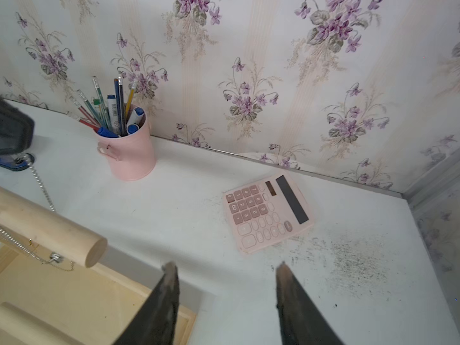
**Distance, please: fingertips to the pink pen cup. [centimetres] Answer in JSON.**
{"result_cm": 34.3}

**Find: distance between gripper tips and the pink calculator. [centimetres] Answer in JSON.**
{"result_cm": 33.0}

